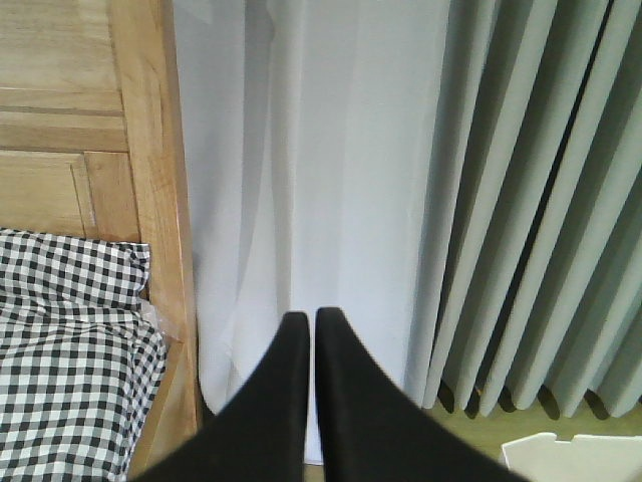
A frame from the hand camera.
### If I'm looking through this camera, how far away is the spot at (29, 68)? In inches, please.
25.8in

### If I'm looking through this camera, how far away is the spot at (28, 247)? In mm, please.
735mm

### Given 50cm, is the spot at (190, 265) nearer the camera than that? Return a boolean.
false

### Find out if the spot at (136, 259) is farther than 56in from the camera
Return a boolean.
false

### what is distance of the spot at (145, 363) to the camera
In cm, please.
71.8cm

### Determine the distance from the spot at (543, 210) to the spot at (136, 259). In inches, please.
29.3in

